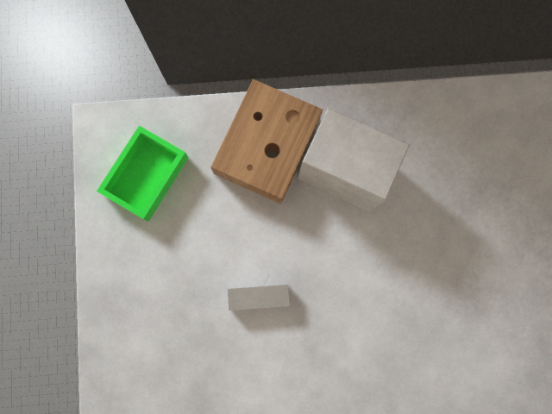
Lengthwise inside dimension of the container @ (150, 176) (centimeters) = 6.9
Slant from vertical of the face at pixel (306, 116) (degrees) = 90
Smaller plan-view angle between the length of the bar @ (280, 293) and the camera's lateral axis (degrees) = 4
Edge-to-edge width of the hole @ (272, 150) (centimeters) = 1.6
